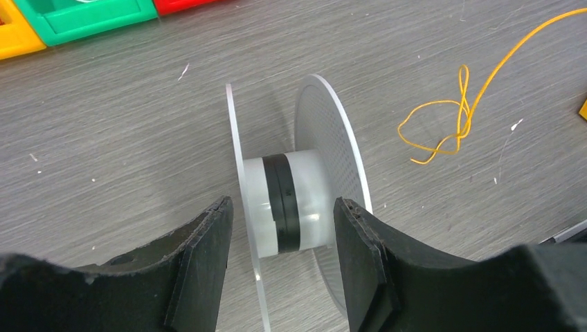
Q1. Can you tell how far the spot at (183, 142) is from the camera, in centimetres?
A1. I'd say 34.7 cm.

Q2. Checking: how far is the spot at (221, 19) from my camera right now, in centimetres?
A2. Close to 37.9 cm.

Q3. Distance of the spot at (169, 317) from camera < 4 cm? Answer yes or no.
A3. no

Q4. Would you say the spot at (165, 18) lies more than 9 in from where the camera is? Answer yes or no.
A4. yes

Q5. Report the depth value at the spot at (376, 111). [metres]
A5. About 0.386 m.

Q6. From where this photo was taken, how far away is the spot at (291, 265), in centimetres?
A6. Around 33.9 cm.

